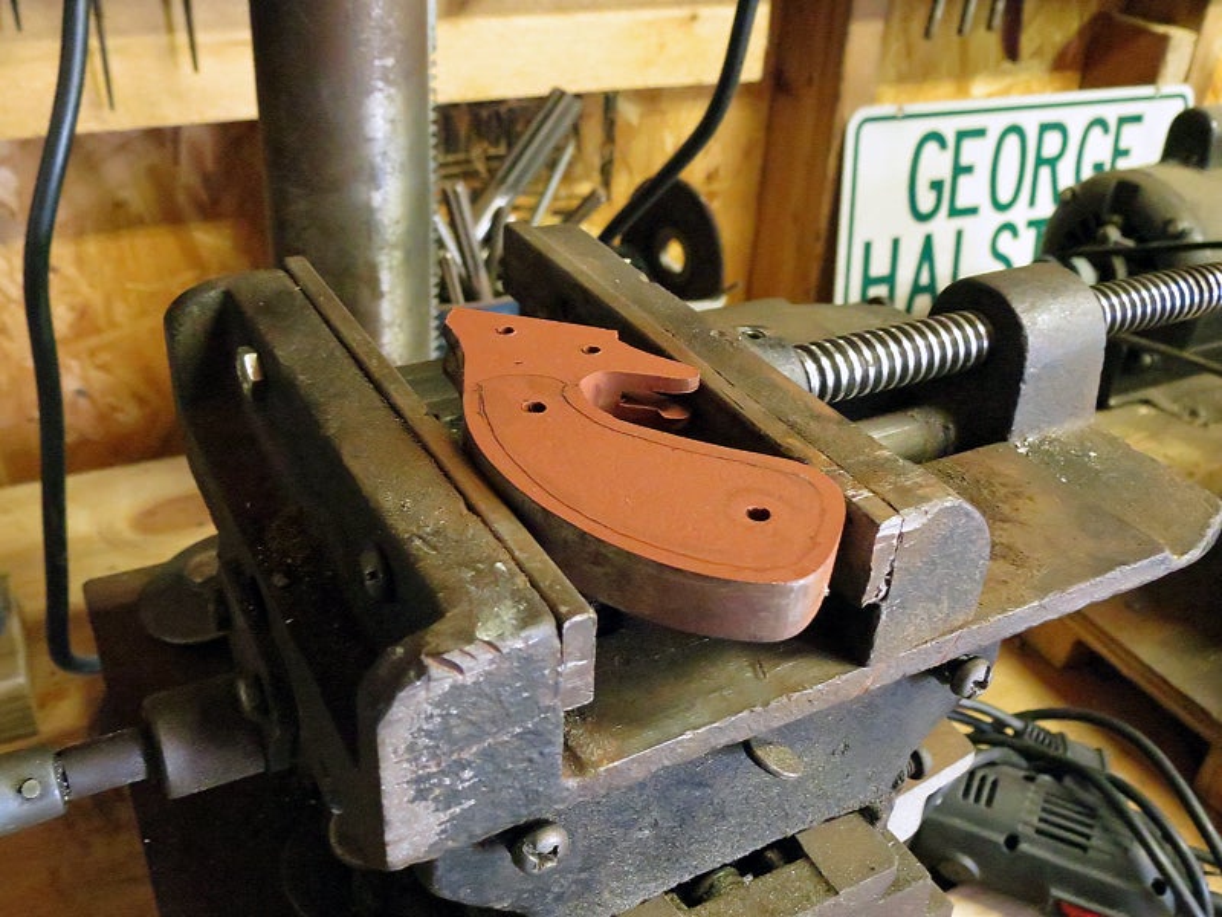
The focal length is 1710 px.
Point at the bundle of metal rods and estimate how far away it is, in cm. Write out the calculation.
Location: (500, 200)
Endpoints: (442, 298), (581, 101)
Size in the image = sqrt((581 - 442)**2 + (298 - 101)**2) = 241 px
Physical size ~ 13.2 cm
Distance = focal length * physical size / size in the image = 1710 * 13.2 / 241 = 93.7 cm
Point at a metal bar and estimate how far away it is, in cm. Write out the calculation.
Location: (527, 156)
Endpoints: (475, 234), (573, 95)
Size in the image = sqrt((573 - 475)**2 + (234 - 95)**2) = 170 px
Physical size ~ 9.4 cm
Distance = focal length * physical size / size in the image = 1710 * 9.4 / 170 = 94.6 cm
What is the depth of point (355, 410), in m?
0.581
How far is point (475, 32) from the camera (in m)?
0.860
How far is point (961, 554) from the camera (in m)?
0.568
